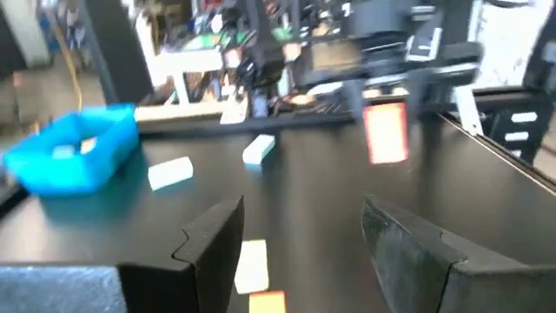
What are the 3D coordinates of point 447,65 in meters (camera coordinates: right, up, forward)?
(0.167, 0.093, 0.278)

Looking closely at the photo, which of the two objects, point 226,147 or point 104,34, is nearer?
point 226,147

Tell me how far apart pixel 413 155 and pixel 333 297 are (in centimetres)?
27.6

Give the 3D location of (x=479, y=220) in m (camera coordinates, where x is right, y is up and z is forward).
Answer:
(0.216, -0.067, 0.303)

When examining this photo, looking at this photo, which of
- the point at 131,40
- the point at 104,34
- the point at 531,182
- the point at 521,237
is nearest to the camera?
the point at 521,237

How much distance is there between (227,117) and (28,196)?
343mm

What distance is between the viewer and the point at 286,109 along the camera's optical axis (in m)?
0.586

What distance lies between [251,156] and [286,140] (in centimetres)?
8.7

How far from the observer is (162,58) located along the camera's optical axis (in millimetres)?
1573

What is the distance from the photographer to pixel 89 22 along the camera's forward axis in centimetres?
284.7

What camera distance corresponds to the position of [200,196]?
384 mm

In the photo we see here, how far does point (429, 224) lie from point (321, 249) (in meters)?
0.221

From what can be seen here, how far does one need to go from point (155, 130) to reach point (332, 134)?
34.9cm

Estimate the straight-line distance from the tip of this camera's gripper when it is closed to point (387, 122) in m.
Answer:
0.177

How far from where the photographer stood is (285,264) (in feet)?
0.901

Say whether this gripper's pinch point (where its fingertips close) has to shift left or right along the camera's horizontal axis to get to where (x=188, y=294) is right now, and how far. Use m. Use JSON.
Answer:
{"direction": "left", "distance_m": 0.028}

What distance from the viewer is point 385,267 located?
87 mm

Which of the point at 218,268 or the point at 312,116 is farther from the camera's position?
the point at 312,116

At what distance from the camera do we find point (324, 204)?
347 millimetres

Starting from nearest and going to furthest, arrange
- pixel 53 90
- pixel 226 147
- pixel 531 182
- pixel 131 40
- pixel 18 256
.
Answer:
pixel 18 256, pixel 531 182, pixel 226 147, pixel 131 40, pixel 53 90

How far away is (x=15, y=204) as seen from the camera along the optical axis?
1.318ft

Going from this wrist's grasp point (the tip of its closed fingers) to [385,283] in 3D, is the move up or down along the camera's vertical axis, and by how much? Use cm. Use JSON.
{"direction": "down", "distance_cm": 2.0}

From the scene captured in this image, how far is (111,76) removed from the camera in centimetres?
310.7

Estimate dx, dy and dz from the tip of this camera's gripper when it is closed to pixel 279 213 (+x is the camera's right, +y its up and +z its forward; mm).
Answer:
(-11, -47, 231)

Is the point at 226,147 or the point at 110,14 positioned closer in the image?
the point at 226,147

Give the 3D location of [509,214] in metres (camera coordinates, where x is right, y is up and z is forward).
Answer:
(0.253, -0.061, 0.307)

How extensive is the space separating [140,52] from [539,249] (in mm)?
3940
